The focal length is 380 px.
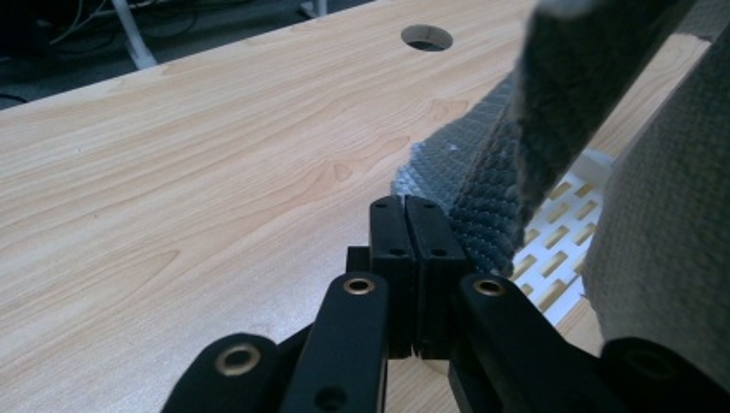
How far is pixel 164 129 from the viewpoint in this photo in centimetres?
25.3

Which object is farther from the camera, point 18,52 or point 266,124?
point 18,52

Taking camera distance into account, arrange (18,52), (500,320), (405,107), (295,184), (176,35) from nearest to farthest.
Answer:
1. (500,320)
2. (295,184)
3. (405,107)
4. (18,52)
5. (176,35)

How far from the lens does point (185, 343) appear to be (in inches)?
6.64

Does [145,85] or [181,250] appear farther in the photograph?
[145,85]

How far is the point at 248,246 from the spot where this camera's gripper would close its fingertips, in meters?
0.12

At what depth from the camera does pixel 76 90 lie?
27.1 cm

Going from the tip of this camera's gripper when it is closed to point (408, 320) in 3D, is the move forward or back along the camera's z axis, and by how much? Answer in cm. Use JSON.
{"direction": "back", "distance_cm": 3.4}

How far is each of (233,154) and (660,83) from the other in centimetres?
36.9

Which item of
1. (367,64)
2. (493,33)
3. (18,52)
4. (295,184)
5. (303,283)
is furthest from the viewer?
(18,52)

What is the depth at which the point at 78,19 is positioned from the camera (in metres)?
1.39

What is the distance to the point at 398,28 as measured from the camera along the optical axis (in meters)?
0.36

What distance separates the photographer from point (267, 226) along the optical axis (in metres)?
0.21

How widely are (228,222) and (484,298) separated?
17.4 cm

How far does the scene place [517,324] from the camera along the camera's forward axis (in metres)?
0.06

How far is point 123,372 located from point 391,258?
14.9 cm

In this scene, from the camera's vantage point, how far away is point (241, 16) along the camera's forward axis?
5.294ft

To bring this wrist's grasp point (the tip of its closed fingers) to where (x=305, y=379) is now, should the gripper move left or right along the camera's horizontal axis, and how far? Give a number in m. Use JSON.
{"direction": "left", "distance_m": 0.018}

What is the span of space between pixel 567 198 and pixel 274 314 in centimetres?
17.9

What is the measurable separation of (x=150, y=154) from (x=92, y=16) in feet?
5.37

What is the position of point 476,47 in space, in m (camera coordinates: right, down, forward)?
(0.104, -0.150, 0.349)

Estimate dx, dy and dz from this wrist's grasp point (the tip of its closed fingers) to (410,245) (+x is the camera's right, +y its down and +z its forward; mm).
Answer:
(1, 1, -28)

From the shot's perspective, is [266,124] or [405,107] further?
[405,107]

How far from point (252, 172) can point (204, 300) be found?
0.09 m

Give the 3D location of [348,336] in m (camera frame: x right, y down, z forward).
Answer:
(-0.003, 0.020, 0.059)

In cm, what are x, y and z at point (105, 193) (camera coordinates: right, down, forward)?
(-15.2, -0.8, 21.7)

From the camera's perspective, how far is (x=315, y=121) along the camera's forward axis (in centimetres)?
26.8
